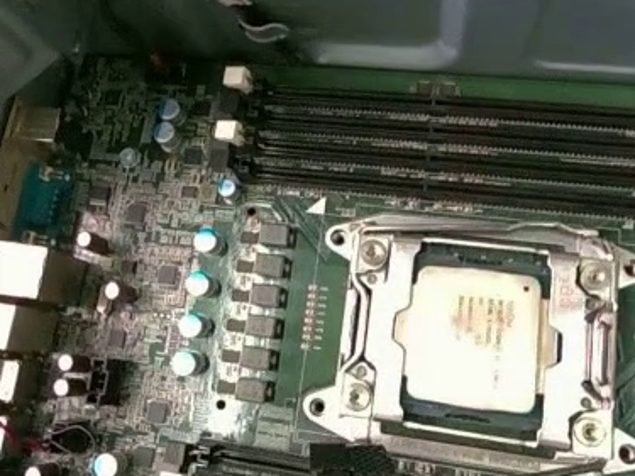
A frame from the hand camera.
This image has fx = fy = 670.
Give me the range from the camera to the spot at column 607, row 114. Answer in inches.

8.8 in

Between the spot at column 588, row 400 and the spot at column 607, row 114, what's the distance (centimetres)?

9.2 cm

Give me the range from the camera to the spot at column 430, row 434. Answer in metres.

0.212 m

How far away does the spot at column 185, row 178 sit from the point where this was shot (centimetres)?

24.3 cm

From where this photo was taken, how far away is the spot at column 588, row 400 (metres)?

0.206 m

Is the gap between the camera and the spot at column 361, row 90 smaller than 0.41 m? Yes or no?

yes

